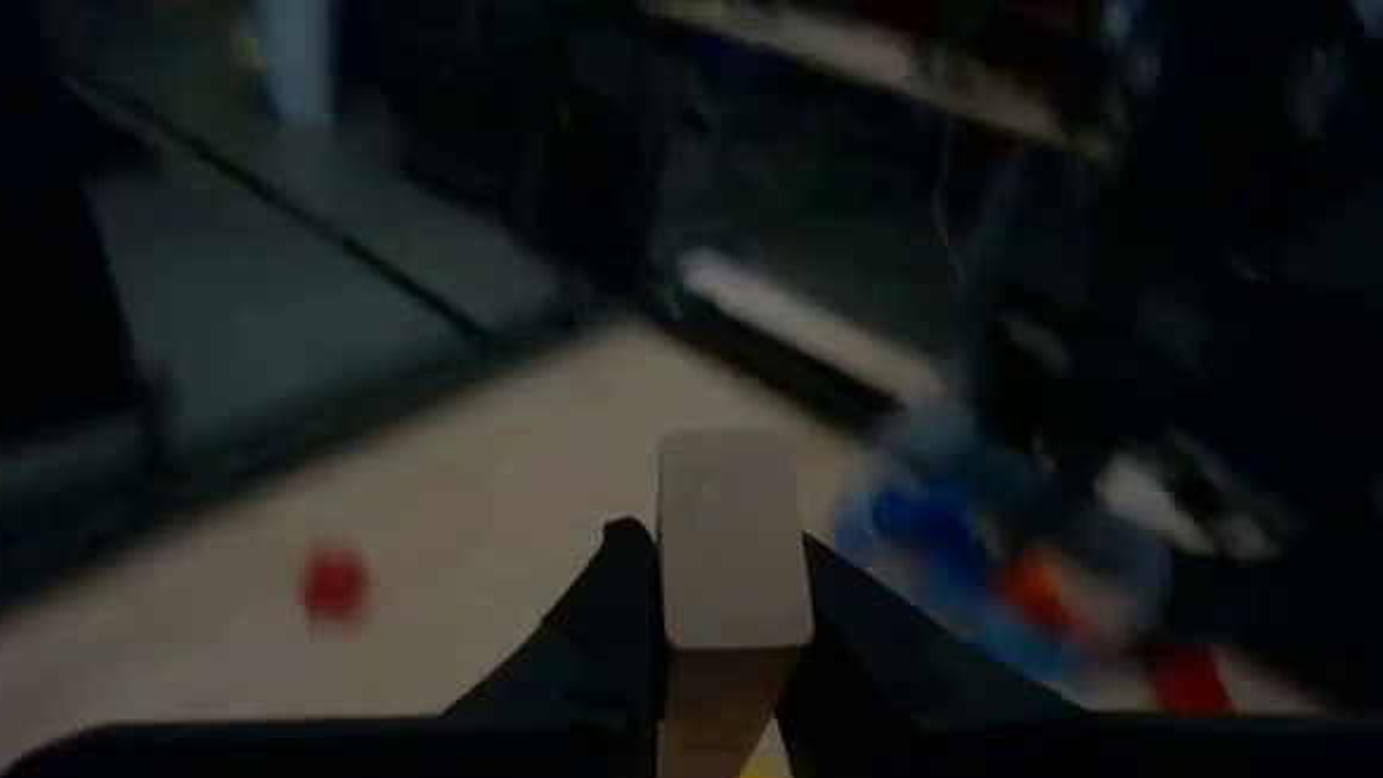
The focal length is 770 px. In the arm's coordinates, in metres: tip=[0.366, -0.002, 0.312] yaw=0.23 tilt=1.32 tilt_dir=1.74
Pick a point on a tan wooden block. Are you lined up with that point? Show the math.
Tan wooden block: pixel (734, 549)
Going straight down, the gripper lands: below the image
Gap right in the image ≈ -0.006 m
Gap up in the image ≈ -0.019 m (as if seen from straight overhead; perspective puts the point's pixel above the landing spot)
Image right, in the arm's axes = (cos(yaw), sin(yaw)) = (cos(0.23), sin(0.23)) = (0.974, 0.228)
Image up, in the arm's axes = (-sin(yaw), cos(yaw)) = (-0.228, 0.974)
Move = gap right * image right + gap up * image up = -0.006 * (0.974, 0.228) + (-0.019) * (-0.228, 0.974) = (-0.002, -0.020) m
New position = tip + move = (0.366, -0.002) + (-0.002, -0.020) = (0.364, -0.022) m
Distance to move = sqrt((-0.002)^2 + (-0.020)^2) = 0.02010 m
Lined up (within 0.02 m)? 0.02010 >= 0.02, so no
